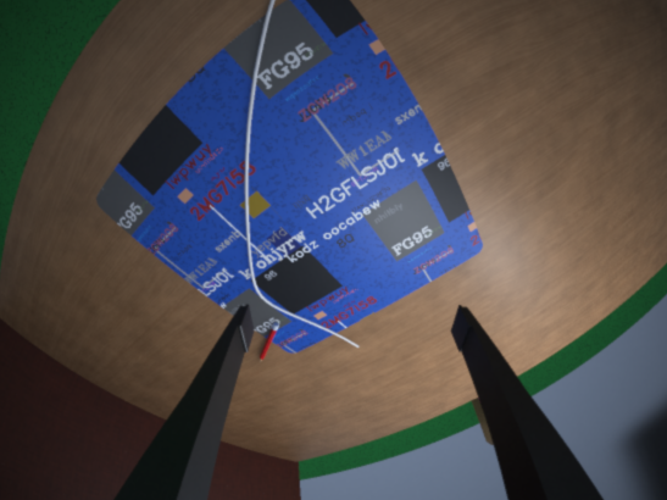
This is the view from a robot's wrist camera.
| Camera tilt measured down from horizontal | 53 deg |
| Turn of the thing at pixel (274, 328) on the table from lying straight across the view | 66 deg |
